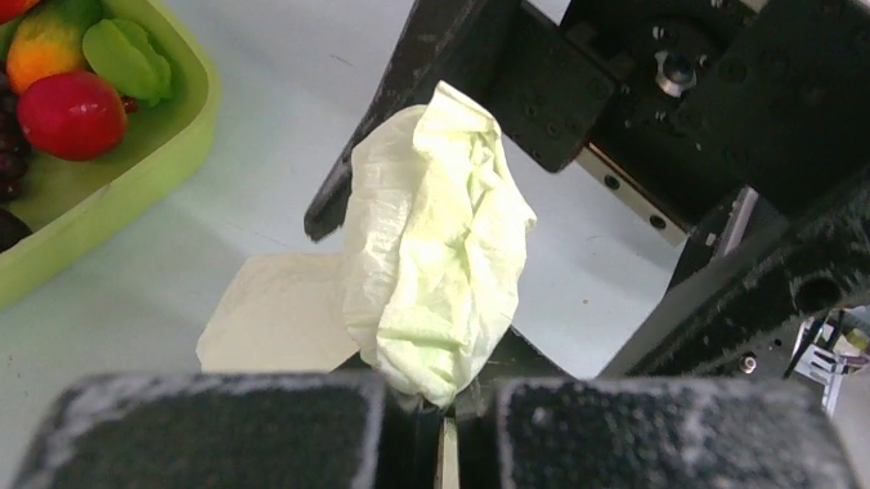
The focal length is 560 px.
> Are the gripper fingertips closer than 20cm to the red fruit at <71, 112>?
No
